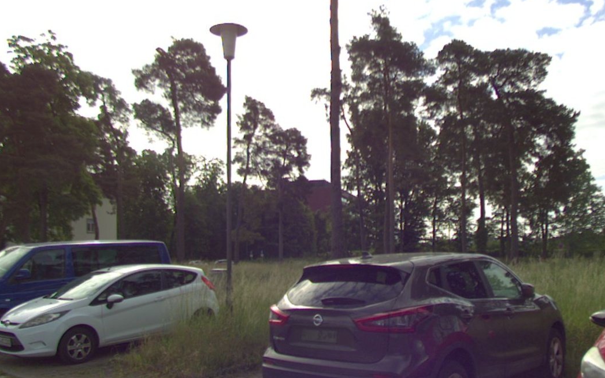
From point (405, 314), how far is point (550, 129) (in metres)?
48.3

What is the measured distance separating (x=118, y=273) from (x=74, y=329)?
1313mm

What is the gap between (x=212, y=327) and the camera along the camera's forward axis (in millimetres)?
8979

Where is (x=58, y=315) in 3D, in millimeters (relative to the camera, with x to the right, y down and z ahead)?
(-3748, 1886, 8796)

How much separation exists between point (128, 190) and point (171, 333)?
65870mm

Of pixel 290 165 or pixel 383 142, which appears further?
pixel 290 165

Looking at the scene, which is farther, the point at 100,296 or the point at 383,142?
the point at 383,142

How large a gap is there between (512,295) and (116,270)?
7061 millimetres

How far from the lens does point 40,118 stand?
3427 centimetres

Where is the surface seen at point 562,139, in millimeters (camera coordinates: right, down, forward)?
(20465, -3801, 45444)

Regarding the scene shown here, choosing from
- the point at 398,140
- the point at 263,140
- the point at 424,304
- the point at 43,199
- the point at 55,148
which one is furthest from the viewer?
the point at 263,140

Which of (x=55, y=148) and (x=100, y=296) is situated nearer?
(x=100, y=296)

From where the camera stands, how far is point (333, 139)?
21979 mm

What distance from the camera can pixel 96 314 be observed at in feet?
29.9

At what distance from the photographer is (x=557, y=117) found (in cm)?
4565

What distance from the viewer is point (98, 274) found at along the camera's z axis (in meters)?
10.4

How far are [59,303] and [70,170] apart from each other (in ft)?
88.8

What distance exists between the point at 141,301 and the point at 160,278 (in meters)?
2.02

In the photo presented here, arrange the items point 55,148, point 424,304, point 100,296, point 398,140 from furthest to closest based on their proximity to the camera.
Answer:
1. point 398,140
2. point 55,148
3. point 100,296
4. point 424,304

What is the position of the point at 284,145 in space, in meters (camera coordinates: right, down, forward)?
(-2.16, -4.99, 70.11)

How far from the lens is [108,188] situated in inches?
2751

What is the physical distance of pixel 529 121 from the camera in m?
45.9

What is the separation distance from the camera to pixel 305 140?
73.2m
